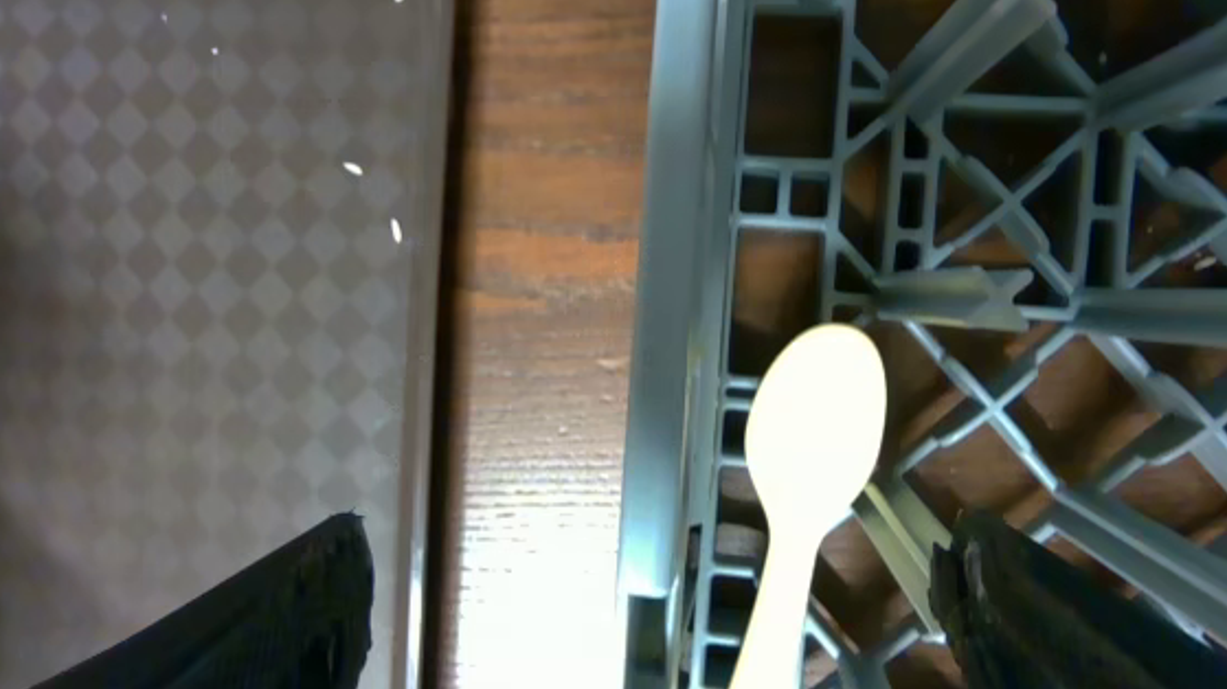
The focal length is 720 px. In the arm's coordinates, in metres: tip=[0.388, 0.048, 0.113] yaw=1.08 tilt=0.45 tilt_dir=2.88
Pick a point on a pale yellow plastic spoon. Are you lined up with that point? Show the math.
Pale yellow plastic spoon: pixel (815, 426)
Spot straight below the gripper: (659, 526)
Offset right in the picture ≈ 0.033 m
Offset up in the picture ≈ 0.008 m
Picture right, in the arm's axes = (cos(yaw), sin(yaw)) = (cos(1.08), sin(1.08)) = (0.471, 0.882)
Picture up, in the arm's axes = (-sin(yaw), cos(yaw)) = (-0.882, 0.471)
Move = offset right × picture right + offset up × picture up = 0.033 × (0.471, 0.882) + 0.008 × (-0.882, 0.471) = (0.008, 0.033) m
Goal = tip + move = (0.388, 0.048) + (0.008, 0.033) = (0.396, 0.081) m
Length of the move = √(0.008² + 0.033²) = 0.034 m
Lined up (within 0.02 m)? 0.034 ≥ 0.02, so no
